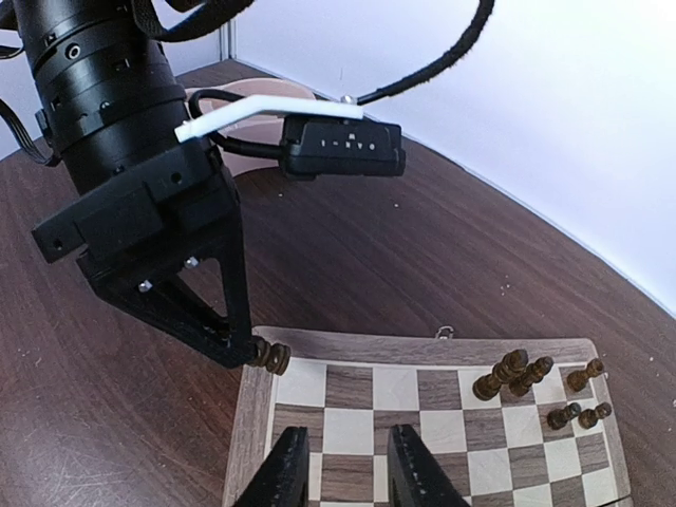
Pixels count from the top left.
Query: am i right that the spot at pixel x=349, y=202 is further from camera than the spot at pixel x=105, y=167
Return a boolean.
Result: true
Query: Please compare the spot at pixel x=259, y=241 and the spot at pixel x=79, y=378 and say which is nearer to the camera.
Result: the spot at pixel x=79, y=378
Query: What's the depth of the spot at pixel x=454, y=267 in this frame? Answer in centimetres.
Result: about 33.1 cm
